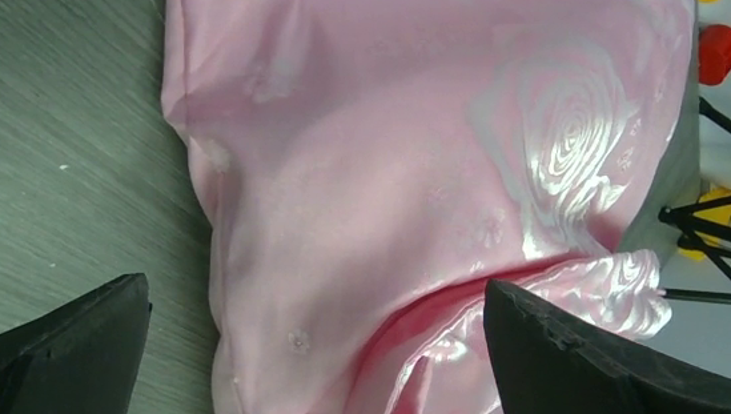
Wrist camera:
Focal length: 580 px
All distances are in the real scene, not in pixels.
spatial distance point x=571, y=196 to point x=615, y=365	25.0 centimetres
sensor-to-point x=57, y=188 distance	23.0 centimetres
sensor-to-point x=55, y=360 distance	9.3 centimetres
